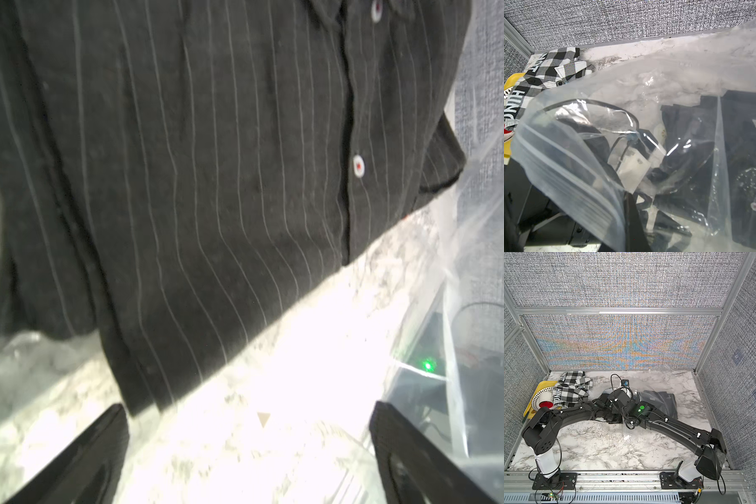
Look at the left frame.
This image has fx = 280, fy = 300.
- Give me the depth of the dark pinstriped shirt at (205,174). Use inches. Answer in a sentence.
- The camera is separated from the dark pinstriped shirt at (205,174) by 4 inches.
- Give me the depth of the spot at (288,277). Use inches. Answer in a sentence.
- The camera is separated from the spot at (288,277) by 5 inches.
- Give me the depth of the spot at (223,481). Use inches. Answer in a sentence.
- The camera is separated from the spot at (223,481) by 6 inches.
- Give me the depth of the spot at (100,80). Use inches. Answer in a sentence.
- The camera is separated from the spot at (100,80) by 3 inches.
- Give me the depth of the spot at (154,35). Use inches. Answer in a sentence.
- The camera is separated from the spot at (154,35) by 3 inches.
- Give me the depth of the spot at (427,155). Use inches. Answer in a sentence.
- The camera is separated from the spot at (427,155) by 8 inches.
